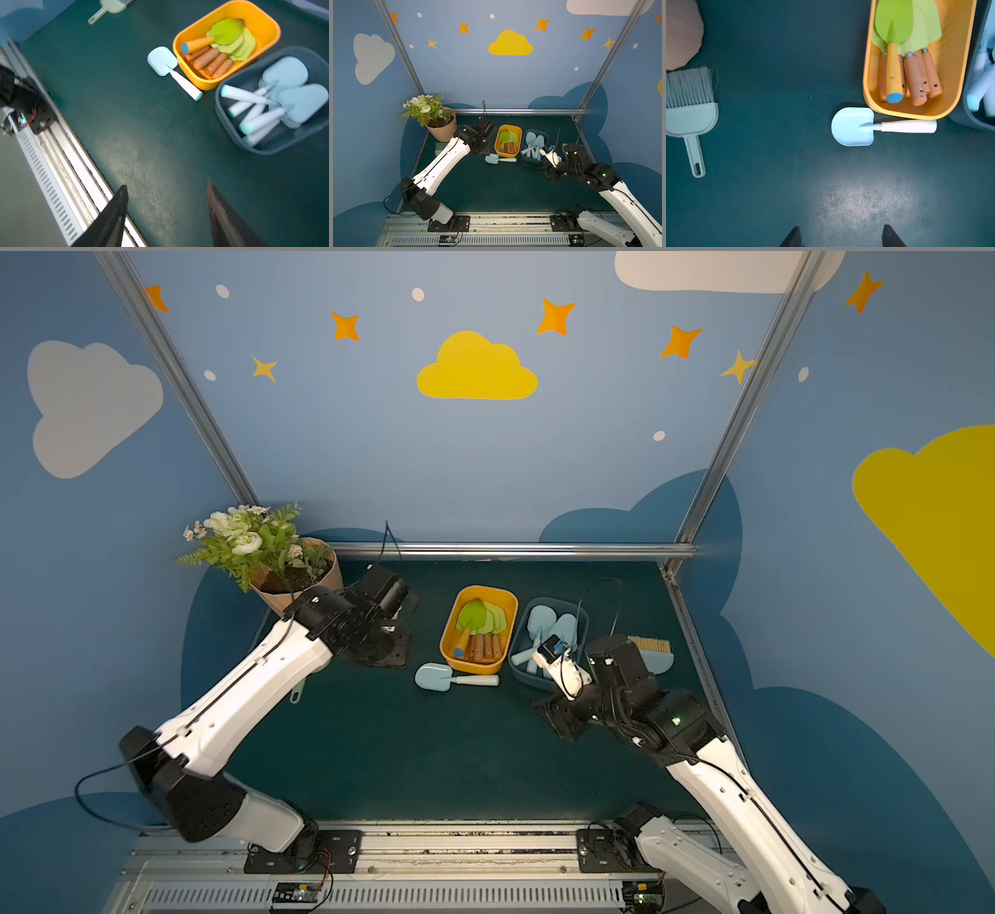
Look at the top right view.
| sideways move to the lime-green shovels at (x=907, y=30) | right 118 millimetres |
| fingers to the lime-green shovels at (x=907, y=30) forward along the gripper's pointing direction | 259 millimetres |
